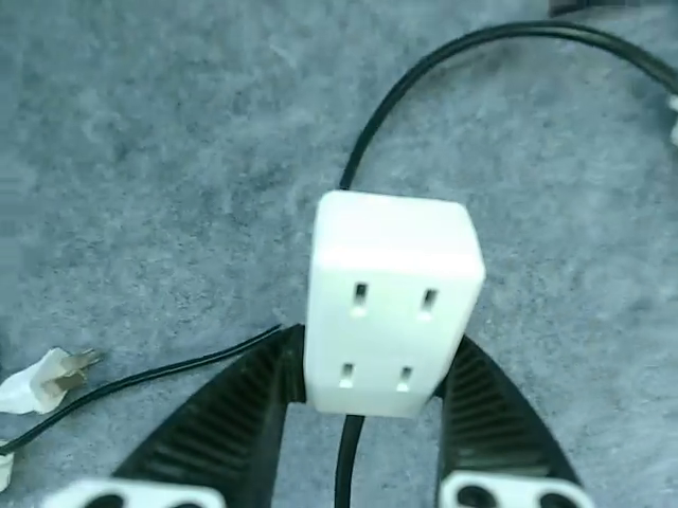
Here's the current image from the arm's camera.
The white outlet block at 393,302 lies at roughly 9.3 centimetres from the camera.
Measured in 3D, the distance from the loose white plug at 42,380 to the white outlet block at 393,302 is 15.8 centimetres.
The scene depth at pixel 201,101 is 14.8 centimetres.
The distance from the camera to the loose white plug at 42,380 is 18.2 centimetres.
Going straight from pixel 201,101 to pixel 400,439 covers 14.9 centimetres.
